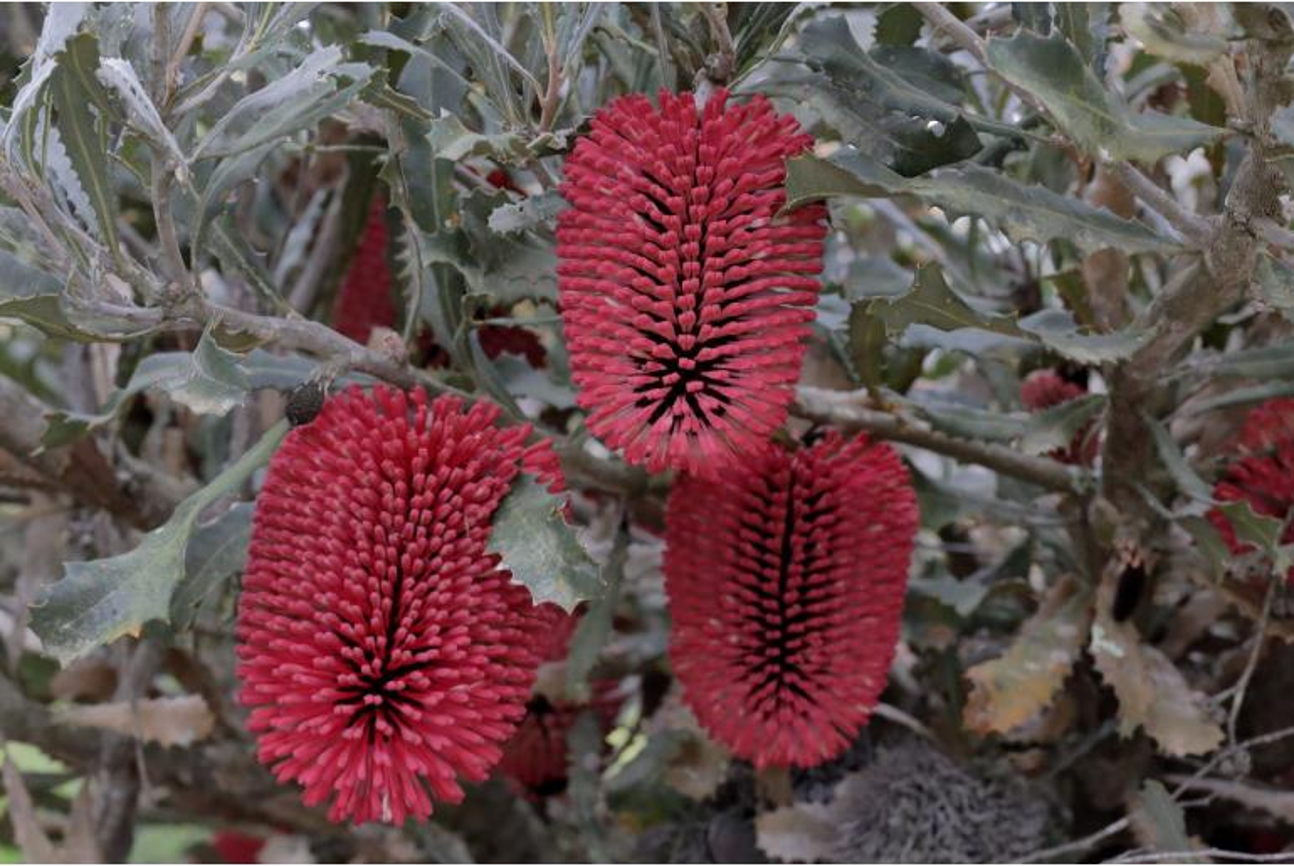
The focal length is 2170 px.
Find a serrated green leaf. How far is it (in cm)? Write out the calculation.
Pixel: (975, 199)
Edges: (787, 165), (1177, 246)
Size in the image = sqrt((1177 - 787)^2 + (246 - 165)^2) = 398 px
Physical size ≈ 9.6 cm
Depth = focal length * physical size / size in the image = 2170 * 9.6 / 398 = 52.3 cm
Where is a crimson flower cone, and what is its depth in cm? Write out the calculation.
Pixel: (389, 606)
Edges: (365, 821), (405, 394)
Size in the image = sqrt((405 - 365)^2 + (821 - 394)^2) = 429 px
Physical size ≈ 10.0 cm
Depth = focal length * physical size / size in the image = 2170 * 10.0 / 429 = 50.6 cm
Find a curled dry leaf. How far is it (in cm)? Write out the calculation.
Pixel: (1148, 685)
Edges: (1096, 597), (1199, 754)
Size in the image = sqrt((1199 - 1096)^2 + (754 - 597)^2) = 188 px
Physical size ≈ 5.3 cm
Depth = focal length * physical size / size in the image = 2170 * 5.3 / 188 = 61.2 cm
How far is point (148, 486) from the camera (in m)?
0.668
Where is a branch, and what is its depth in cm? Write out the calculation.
Pixel: (933, 441)
Edges: (799, 397), (1081, 485)
Size in the image = sqrt((1081 - 799)^2 + (485 - 397)^2) = 295 px
Physical size ≈ 8.2 cm
Depth = focal length * physical size / size in the image = 2170 * 8.2 / 295 = 60.3 cm
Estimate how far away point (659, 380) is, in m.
0.500
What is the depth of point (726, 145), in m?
0.504
